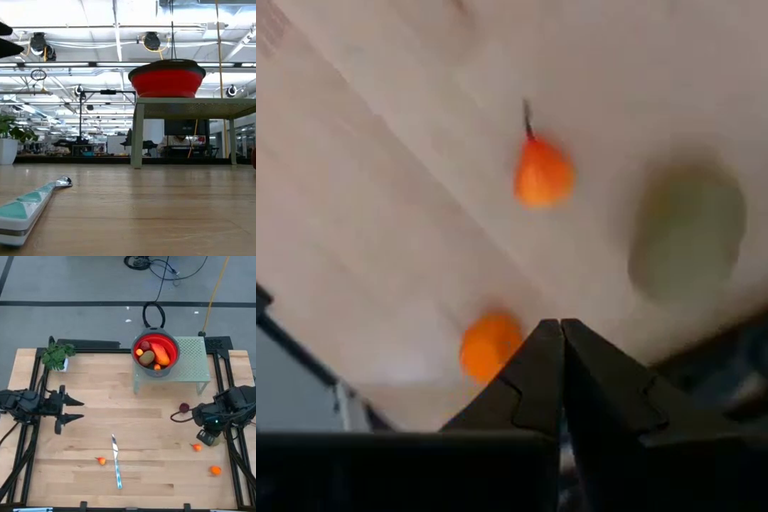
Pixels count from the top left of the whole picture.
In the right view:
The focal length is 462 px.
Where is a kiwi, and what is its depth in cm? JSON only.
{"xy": [690, 227], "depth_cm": 20.7}
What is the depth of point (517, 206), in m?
0.262
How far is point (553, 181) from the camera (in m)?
0.227
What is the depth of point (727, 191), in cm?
22.0
